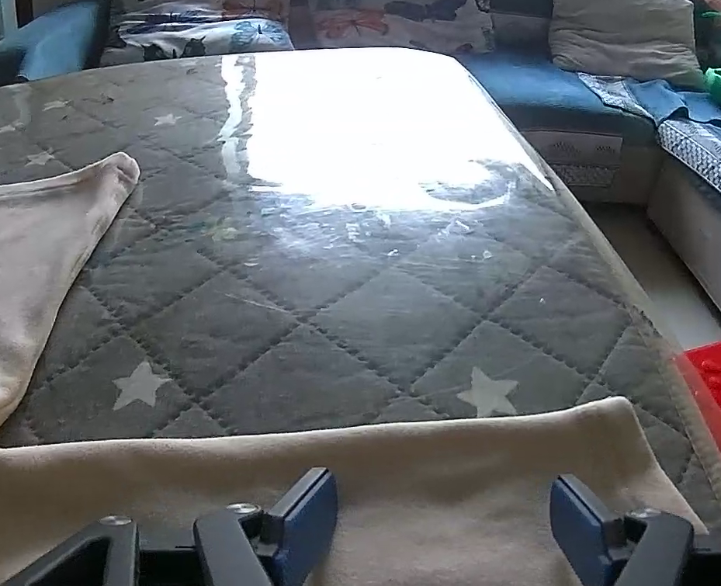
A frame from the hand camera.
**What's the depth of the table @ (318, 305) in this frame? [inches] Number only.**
9.4

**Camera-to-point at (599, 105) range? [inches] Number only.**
57.6

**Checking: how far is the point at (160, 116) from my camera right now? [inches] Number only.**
16.0

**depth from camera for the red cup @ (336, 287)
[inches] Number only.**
red cup not visible

